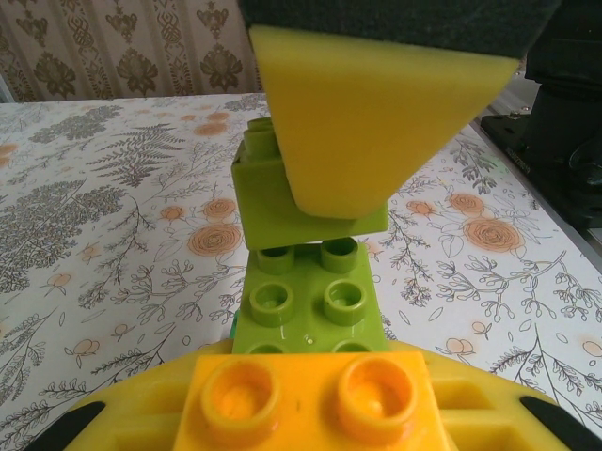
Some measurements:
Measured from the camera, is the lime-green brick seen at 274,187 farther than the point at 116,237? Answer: No.
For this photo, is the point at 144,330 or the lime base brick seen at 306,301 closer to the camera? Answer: The lime base brick seen at 306,301.
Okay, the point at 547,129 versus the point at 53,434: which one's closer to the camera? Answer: The point at 53,434.
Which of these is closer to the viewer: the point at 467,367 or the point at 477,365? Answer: The point at 467,367.
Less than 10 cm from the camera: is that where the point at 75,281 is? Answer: No.
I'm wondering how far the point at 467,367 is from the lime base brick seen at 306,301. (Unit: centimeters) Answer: 3.6 cm.
